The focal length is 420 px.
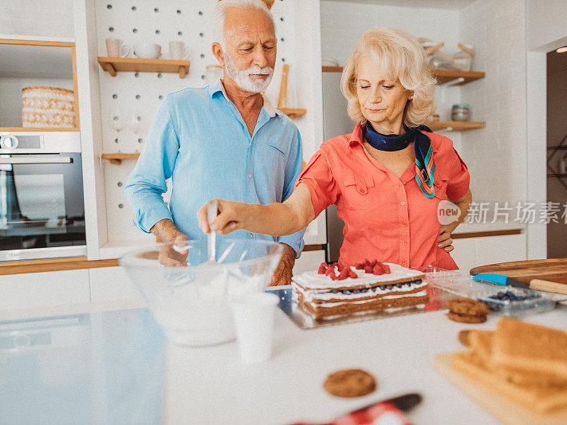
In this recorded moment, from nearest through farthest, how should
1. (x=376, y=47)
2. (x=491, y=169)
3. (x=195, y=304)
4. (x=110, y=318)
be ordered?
(x=195, y=304) → (x=110, y=318) → (x=376, y=47) → (x=491, y=169)

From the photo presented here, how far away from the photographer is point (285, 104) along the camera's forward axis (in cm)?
292

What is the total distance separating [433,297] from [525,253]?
103 inches

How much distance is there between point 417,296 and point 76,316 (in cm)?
82

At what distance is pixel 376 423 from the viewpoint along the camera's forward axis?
468mm

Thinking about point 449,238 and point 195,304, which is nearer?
point 195,304

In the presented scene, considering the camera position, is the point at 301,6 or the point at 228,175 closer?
the point at 228,175

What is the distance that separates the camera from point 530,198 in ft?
10.6

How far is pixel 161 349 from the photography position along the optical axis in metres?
0.80

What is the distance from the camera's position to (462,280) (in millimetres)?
1206

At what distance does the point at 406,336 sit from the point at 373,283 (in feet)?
0.61

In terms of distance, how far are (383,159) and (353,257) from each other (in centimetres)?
38

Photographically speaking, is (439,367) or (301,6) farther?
(301,6)

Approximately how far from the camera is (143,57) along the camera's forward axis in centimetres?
270

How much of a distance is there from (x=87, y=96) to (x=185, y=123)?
1.12m

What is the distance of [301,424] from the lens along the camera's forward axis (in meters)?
0.49

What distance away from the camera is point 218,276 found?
0.75m

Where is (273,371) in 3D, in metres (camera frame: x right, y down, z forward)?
(-0.02, 0.26, 0.67)

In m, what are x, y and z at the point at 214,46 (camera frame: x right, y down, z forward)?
(-0.28, -0.68, 1.72)

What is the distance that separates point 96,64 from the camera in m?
2.77

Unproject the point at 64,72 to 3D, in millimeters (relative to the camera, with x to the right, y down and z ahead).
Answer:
(-1410, -898, 2740)

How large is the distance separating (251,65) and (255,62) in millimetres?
21

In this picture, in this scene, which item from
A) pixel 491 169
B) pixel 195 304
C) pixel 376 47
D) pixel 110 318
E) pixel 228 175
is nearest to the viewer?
pixel 195 304
